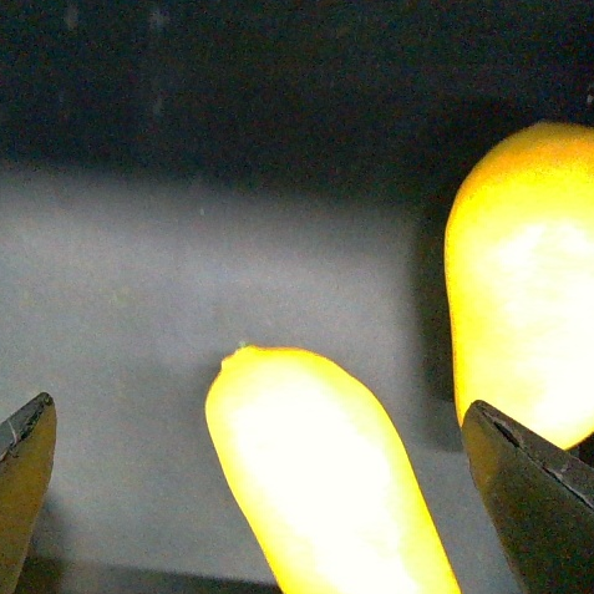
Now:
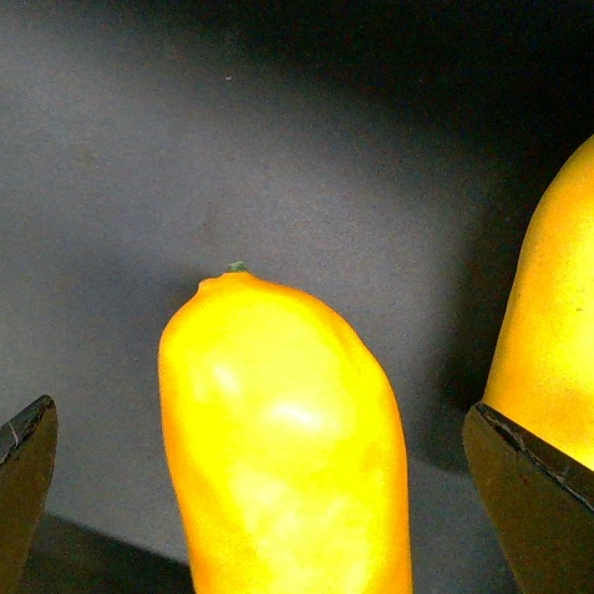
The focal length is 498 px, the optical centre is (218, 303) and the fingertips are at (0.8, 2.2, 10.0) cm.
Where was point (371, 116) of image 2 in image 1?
[312, 210]
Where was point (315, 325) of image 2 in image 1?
[315, 371]
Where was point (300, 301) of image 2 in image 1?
[299, 356]
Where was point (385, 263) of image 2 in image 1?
[353, 309]
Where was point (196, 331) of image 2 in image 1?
[229, 396]
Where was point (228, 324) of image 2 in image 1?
[250, 387]
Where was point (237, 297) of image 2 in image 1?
[251, 364]
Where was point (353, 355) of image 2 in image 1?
[347, 386]
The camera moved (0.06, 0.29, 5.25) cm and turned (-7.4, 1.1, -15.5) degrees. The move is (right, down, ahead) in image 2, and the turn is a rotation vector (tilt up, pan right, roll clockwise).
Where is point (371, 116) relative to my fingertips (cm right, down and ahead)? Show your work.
In image 1: (312, 210)
Lens distortion: small
Corrected for the turn = (312, 210) rotated by (7.4, -1.1, 15.5) degrees = (336, 171)
Parallax in y = 171 - 116 = 55 px
Pixels from centre = 171 - 303 = -132 px
Depth = (focal length · move down - pixels from centre · move ahead) / parallax = (498 · 0.29 - (-132) · 5.25) / 55 = (144.42 - (-693)) / 55 = 837.42 / 55 = 15.2 cm
Right of the camera = (x - centre x) · depth / focal length = (371 - 218) · 15.2 / 498 = 4.7 cm
Down from the camera = (y - centre y) · depth / focal length = (116 - 303) · 15.2 / 498 = -5.7 cm
Offset = (right, down, depth) - fingertips = (4.7, -5.7, 15.2) - (0.8, 2.2, 10.0) = (3.9, -7.9, 5.2) cm
If I closed now, would that point be between the fingertips? no
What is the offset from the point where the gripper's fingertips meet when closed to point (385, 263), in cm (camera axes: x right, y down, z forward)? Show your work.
In image 1: (353, 309)
Lens distortion: small
Corrected for the turn = (353, 309) rotated by (7.4, -1.1, 15.5) degrees = (345, 280)
Parallax in x = 345 - 385 = -40 px
Pixels from centre = 345 - 218 = 127 px
Depth = (focal length · move right - pixels from centre · move ahead) / parallax = (498 · 0.06 - 127 · 5.25) / (-40) = (29.88 - 666.75) / (-40) = -636.87 / (-40) = 15.9 cm
Right of the camera = (x - centre x) · depth / focal length = (385 - 218) · 15.9 / 498 = 5.3 cm
Down from the camera = (y - centre y) · depth / focal length = (263 - 303) · 15.9 / 498 = -1.3 cm
Offset = (right, down, depth) - fingertips = (5.3, -1.3, 15.9) - (0.8, 2.2, 10.0) = (4.5, -3.5, 5.9) cm
If I closed now, would that point be between the fingertips? no
